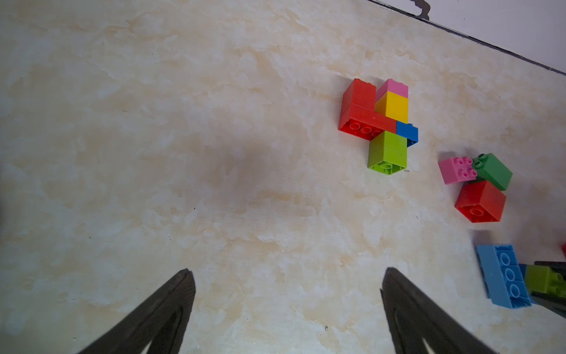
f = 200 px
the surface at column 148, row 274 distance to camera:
18.1 cm.
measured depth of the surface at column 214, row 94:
24.4 cm.
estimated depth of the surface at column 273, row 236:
21.3 cm.
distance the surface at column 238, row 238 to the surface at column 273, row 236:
3.7 cm.
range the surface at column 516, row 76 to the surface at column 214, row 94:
56.6 cm.
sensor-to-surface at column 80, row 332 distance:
16.2 cm.
